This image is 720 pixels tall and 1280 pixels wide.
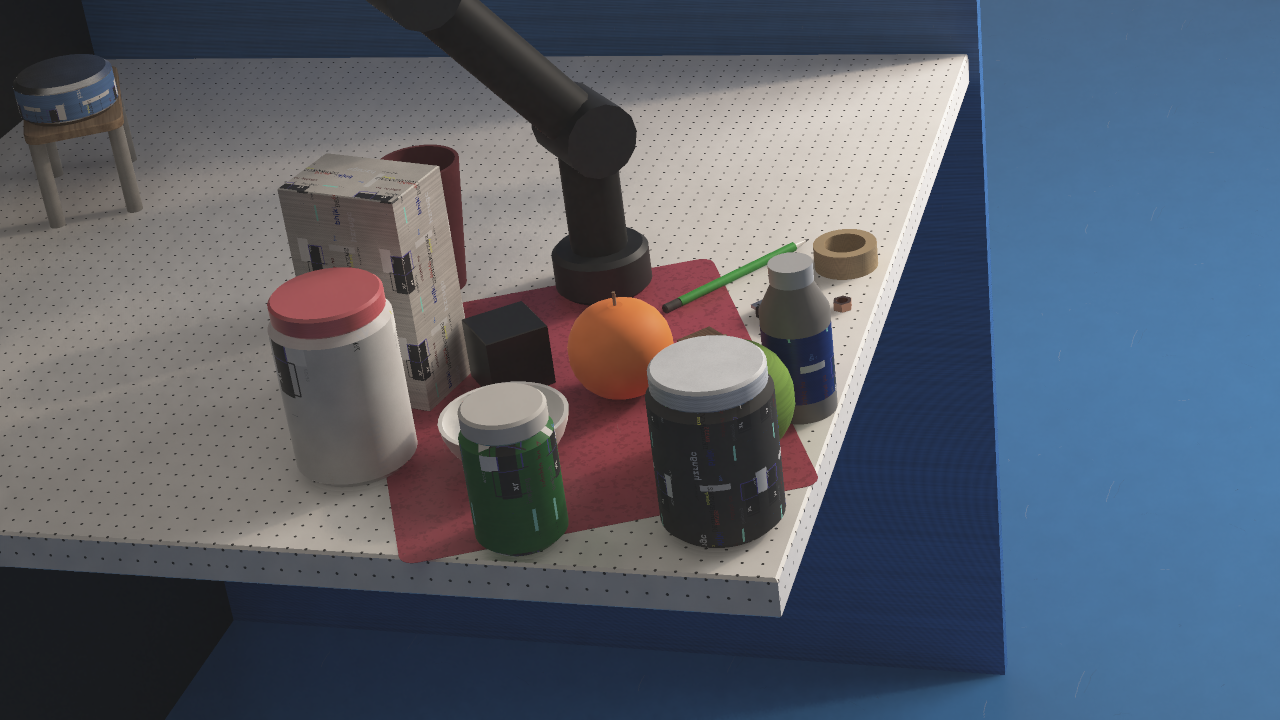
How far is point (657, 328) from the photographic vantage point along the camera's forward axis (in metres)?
1.549

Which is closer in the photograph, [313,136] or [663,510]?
[663,510]

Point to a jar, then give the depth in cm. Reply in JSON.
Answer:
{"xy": [341, 377], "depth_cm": 146.9}

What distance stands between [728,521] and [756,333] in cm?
28.4

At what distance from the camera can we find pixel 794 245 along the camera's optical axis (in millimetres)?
1745

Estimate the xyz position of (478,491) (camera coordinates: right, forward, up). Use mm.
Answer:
(-101, 1398, -82)

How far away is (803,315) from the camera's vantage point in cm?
148.4

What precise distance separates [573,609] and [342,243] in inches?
40.73

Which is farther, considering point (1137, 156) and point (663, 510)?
point (1137, 156)

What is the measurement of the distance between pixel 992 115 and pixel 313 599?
1.597 meters

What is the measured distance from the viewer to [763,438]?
54.02 inches

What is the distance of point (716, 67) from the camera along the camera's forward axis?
6.897 feet

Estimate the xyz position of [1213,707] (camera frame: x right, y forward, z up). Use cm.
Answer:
(59.2, 231.7, -35.9)

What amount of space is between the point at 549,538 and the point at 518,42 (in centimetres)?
38.9

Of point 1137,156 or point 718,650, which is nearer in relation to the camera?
point 718,650

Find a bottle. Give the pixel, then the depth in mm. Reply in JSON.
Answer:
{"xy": [800, 334], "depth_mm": 1487}

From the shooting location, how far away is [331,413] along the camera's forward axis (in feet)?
4.860

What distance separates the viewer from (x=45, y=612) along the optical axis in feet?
7.398

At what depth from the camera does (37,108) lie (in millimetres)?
1907
